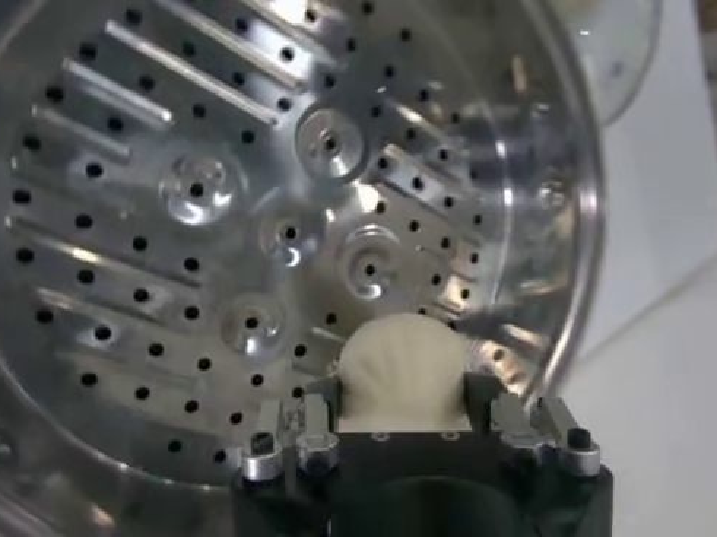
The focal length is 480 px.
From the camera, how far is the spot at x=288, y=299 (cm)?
25.9 cm
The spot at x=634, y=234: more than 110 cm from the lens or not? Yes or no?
No
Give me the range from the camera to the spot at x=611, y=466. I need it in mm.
426 mm
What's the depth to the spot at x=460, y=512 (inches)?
4.9 in
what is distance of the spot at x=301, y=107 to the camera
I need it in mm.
251 mm
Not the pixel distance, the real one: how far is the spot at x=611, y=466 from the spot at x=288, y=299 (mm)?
358 mm
